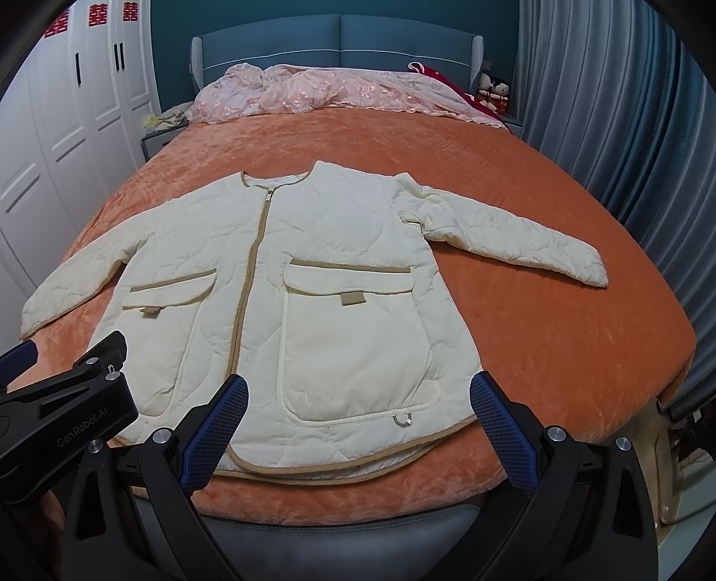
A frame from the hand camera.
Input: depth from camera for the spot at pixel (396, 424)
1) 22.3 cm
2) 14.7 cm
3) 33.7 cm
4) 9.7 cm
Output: 1) 22.3 cm
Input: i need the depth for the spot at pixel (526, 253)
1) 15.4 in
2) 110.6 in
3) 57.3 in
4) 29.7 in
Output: 1) 15.4 in
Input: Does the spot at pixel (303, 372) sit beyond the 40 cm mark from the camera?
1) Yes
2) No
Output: 2) No
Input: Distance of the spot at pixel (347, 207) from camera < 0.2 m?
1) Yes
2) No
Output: 2) No
